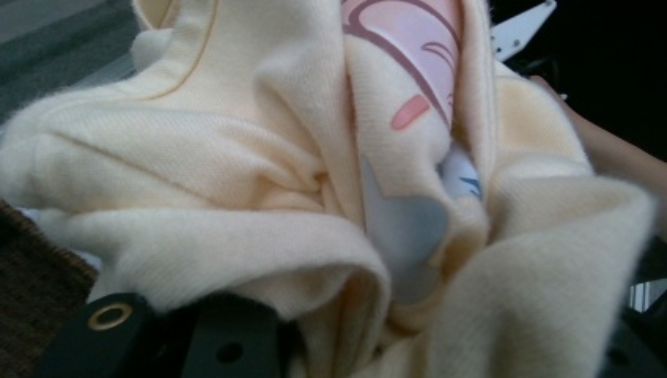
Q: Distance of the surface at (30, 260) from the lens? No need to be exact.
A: 32 cm
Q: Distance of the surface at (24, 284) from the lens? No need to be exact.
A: 31 cm
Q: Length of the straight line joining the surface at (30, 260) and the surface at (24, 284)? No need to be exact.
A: 2 cm
